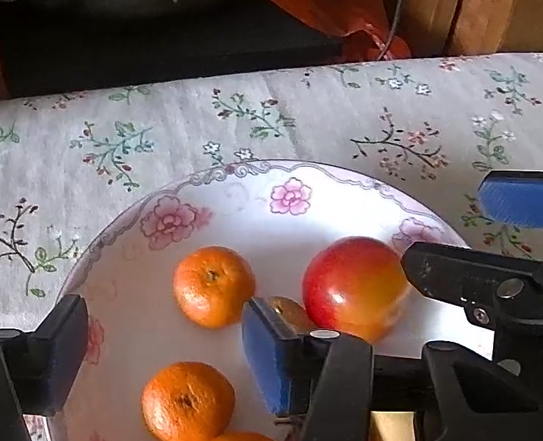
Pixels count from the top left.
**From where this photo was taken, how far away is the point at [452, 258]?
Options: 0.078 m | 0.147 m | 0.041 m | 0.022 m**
0.147 m

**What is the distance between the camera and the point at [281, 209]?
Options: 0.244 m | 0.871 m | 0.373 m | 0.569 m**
0.244 m

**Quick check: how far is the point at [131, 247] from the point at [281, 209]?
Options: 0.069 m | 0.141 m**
0.069 m

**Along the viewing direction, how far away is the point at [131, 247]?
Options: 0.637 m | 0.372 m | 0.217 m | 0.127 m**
0.217 m

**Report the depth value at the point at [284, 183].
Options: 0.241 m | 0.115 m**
0.241 m

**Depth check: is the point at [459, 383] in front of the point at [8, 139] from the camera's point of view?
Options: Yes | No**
Yes

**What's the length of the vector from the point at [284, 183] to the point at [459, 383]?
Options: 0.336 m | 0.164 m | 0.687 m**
0.164 m

